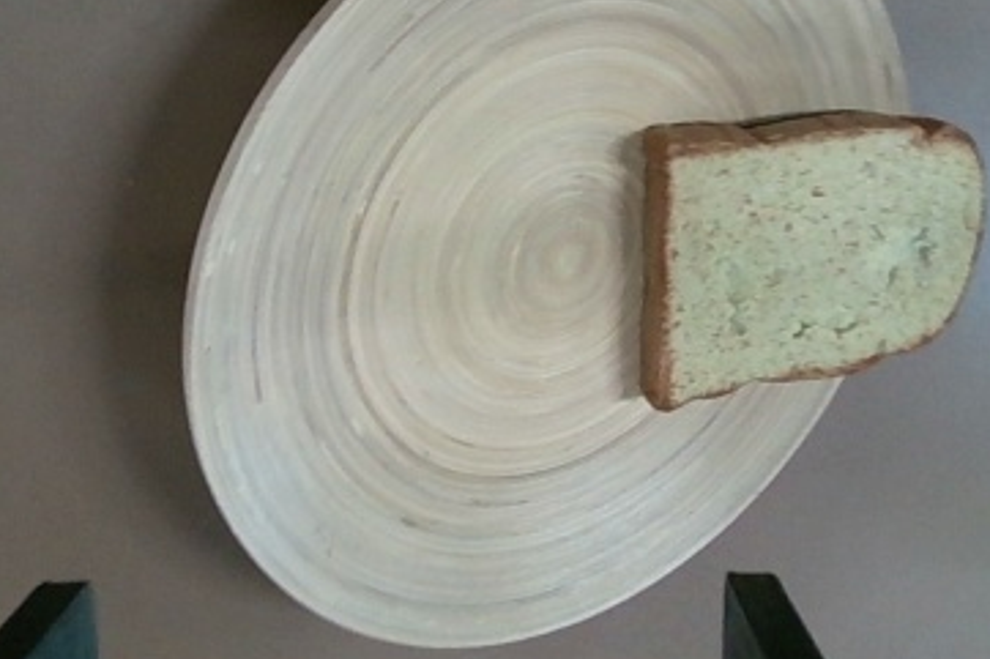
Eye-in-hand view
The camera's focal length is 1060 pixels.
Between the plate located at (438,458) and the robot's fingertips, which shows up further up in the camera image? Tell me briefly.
In the camera image, the plate located at (438,458) appears further up.
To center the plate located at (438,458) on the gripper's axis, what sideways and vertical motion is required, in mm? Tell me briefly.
You'd move 6 mm left and 56 mm down.
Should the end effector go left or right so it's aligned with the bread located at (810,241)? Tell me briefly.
I'm going with right.
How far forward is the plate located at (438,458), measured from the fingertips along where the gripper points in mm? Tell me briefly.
230 mm or so.
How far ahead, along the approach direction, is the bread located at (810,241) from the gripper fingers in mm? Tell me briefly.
About 255 mm.
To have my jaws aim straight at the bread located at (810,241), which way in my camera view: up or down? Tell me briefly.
Direction: up.
